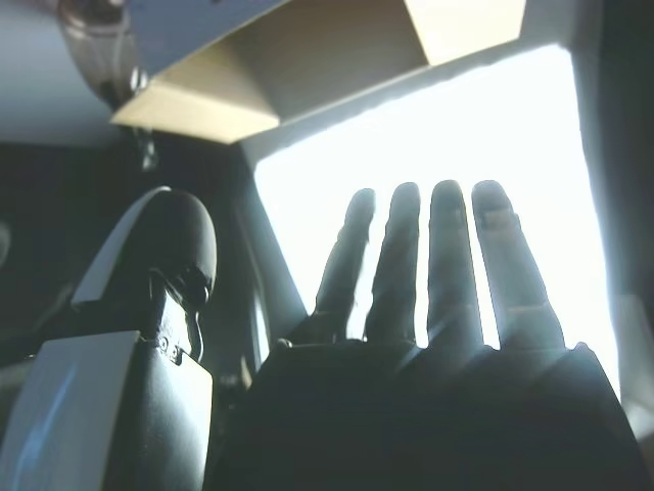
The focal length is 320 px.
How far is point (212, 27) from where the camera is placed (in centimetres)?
16.8
